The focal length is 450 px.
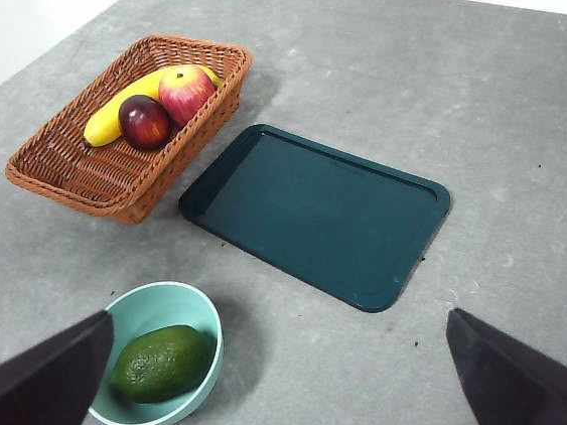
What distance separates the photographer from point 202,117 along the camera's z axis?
1.708 feet

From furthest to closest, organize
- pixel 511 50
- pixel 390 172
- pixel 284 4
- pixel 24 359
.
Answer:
1. pixel 284 4
2. pixel 511 50
3. pixel 390 172
4. pixel 24 359

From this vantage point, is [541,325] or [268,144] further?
[268,144]

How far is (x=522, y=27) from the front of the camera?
0.628m

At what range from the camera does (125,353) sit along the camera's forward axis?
14.62 inches

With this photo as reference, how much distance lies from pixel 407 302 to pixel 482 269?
0.077 metres

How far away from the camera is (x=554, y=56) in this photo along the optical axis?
58.1 cm

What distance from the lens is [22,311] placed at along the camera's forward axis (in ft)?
1.538

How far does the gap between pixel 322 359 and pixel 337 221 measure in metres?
0.144

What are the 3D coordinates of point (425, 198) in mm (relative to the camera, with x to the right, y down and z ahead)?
(146, -14, 470)

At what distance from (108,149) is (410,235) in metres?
0.394

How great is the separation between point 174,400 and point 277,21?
0.598 meters

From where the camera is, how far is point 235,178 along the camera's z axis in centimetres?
53.3

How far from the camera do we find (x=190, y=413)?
38.1 cm

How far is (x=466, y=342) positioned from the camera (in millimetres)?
110

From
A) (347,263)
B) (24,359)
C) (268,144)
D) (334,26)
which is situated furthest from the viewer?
(334,26)

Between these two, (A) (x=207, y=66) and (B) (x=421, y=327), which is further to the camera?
(A) (x=207, y=66)

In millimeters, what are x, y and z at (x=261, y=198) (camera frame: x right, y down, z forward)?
(-25, -15, 506)

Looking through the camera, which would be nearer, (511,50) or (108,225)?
(108,225)

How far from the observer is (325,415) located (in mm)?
361

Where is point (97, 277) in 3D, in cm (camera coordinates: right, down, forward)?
(-19.8, 6.9, 48.1)

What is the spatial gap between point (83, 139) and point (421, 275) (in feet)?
1.469

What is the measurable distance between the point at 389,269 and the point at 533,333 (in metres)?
0.126
